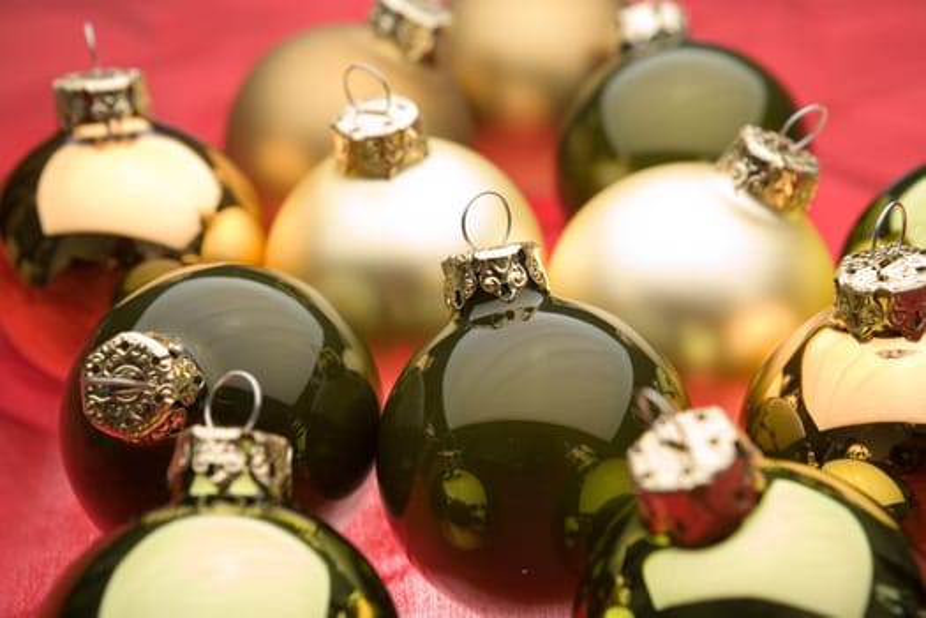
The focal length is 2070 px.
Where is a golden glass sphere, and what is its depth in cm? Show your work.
Pixel: (390, 237)
Edges: (267, 265), (521, 195)
Size in the image = sqrt((521 - 267)**2 + (265 - 195)**2) = 263 px
Physical size ~ 3.8 cm
Distance = focal length * physical size / size in the image = 2070 * 3.8 / 263 = 29.9 cm
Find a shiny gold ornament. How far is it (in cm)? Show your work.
Pixel: (706, 253)
Edges: (558, 285), (815, 232)
Size in the image = sqrt((815 - 558)**2 + (285 - 232)**2) = 262 px
Physical size ~ 3.7 cm
Distance = focal length * physical size / size in the image = 2070 * 3.7 / 262 = 29.2 cm
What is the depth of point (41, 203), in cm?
31.0
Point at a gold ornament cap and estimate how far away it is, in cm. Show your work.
Pixel: (231, 458)
Edges: (170, 465), (291, 452)
Size in the image = sqrt((291 - 170)**2 + (465 - 452)**2) = 122 px
Physical size ~ 1.4 cm
Distance = focal length * physical size / size in the image = 2070 * 1.4 / 122 = 23.8 cm
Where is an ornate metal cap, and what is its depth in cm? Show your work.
Pixel: (694, 474)
Edges: (653, 391), (711, 541)
Size in the image = sqrt((711 - 653)**2 + (541 - 391)**2) = 161 px
Physical size ~ 1.7 cm
Distance = focal length * physical size / size in the image = 2070 * 1.7 / 161 = 21.9 cm
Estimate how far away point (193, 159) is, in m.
0.32
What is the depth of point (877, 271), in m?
0.26
